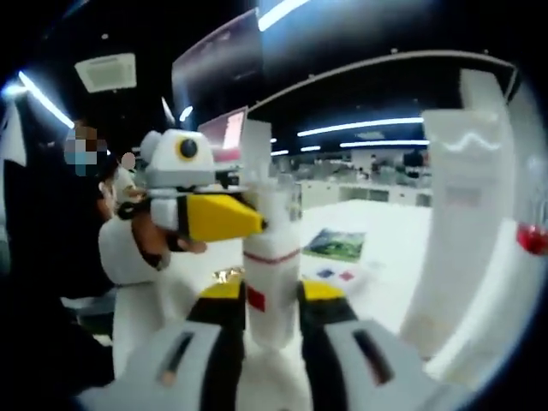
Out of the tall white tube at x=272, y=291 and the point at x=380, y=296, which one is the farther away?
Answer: The point at x=380, y=296.
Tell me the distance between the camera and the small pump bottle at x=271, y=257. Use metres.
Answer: 0.094 m.
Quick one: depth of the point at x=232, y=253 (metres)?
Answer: 0.348 m.
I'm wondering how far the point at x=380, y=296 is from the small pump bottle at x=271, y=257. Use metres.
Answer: 0.189 m.
